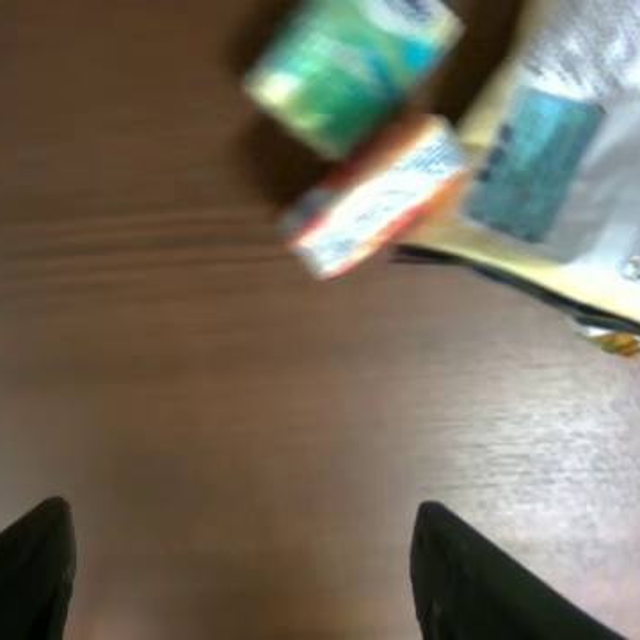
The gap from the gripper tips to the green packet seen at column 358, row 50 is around 21.2 centimeters.
